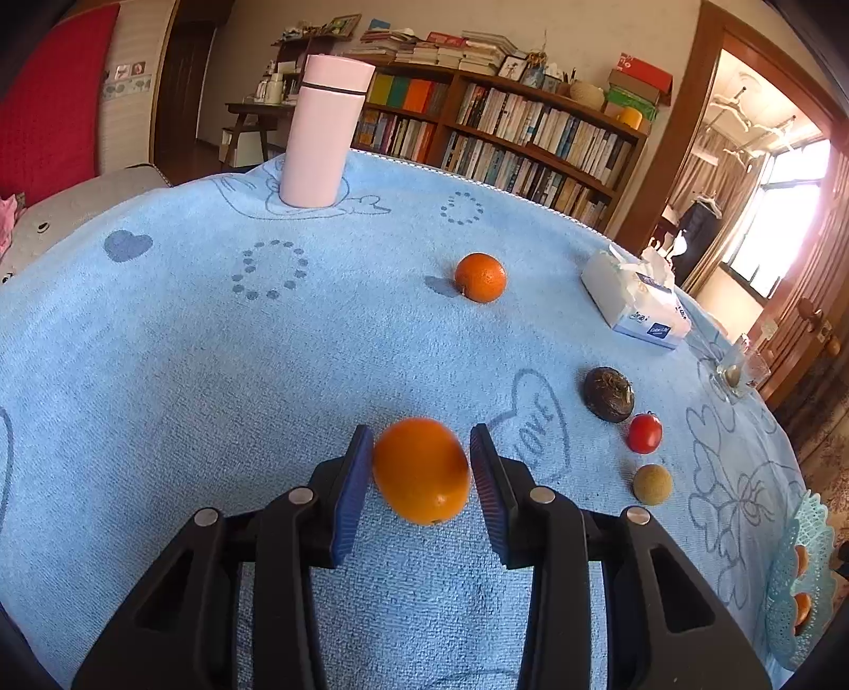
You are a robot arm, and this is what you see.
> Which is the wider of the two in real life, the large orange located at (419,465) or the tissue pack?
tissue pack
> With the tissue pack as the goal, is the required motion of the pink tumbler to the left or to the right in the image?
right
> To put the blue towel located at (207,341) where the large orange located at (419,465) is, should it go right or left in the photo?
right
> The tissue pack is fixed. To meet it, should the blue towel located at (207,341) go farther from the camera or closer to the camera? Reply with one of those two words.
farther
> If someone dragged the pink tumbler to the blue towel located at (207,341), would that drag bring the object closer to the camera or farther from it?
closer
